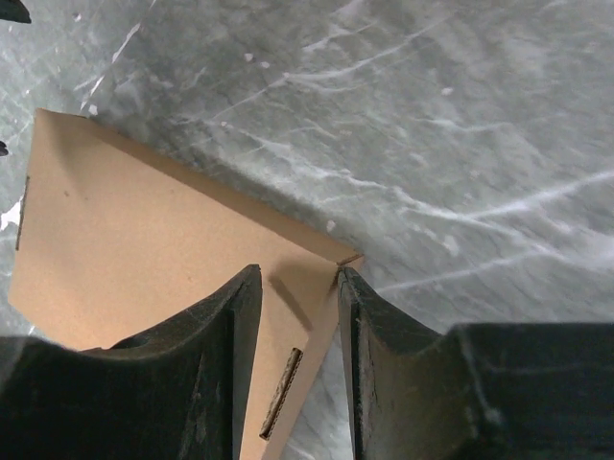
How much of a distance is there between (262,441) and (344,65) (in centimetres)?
17.2

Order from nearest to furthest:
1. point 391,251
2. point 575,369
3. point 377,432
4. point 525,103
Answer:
point 575,369 → point 377,432 → point 525,103 → point 391,251

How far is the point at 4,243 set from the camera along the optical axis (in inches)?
11.96

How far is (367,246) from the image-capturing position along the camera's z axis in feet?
0.560

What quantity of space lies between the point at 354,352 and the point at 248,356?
47mm

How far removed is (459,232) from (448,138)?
38 mm

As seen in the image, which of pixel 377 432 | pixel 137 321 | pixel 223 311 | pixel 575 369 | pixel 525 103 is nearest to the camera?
pixel 575 369

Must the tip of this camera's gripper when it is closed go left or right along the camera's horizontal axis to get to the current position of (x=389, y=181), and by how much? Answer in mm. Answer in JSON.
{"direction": "right", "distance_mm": 36}

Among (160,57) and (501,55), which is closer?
(501,55)

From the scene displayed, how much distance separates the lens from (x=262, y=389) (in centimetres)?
16.4

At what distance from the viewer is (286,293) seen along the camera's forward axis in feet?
0.506

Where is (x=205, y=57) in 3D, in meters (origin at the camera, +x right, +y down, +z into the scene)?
(-0.057, -0.090, 0.197)

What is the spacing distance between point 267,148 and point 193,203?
0.046 metres

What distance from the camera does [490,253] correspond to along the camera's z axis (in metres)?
0.149

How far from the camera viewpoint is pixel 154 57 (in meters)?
0.212

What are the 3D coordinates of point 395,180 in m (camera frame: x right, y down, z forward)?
(0.035, -0.020, 0.162)

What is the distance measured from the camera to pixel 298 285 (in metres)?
0.152

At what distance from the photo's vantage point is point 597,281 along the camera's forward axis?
0.135 metres

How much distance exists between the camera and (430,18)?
5.86 inches

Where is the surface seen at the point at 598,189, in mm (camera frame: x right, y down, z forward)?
(100, -13, 132)

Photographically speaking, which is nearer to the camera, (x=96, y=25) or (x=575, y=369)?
(x=575, y=369)

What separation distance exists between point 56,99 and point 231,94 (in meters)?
0.148

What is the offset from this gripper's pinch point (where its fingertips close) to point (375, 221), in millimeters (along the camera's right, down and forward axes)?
(30, -19, 19)

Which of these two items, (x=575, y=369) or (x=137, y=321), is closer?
(x=575, y=369)

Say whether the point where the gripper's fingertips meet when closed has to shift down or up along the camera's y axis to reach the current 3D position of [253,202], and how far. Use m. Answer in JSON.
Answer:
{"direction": "up", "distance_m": 0.029}

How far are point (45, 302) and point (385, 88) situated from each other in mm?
229

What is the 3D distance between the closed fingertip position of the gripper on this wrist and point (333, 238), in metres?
0.033
